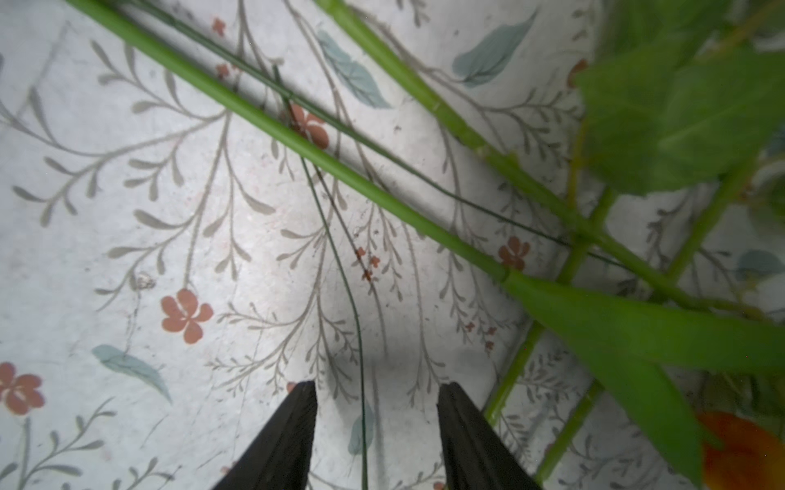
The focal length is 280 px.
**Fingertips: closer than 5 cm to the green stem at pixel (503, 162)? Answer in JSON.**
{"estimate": false}

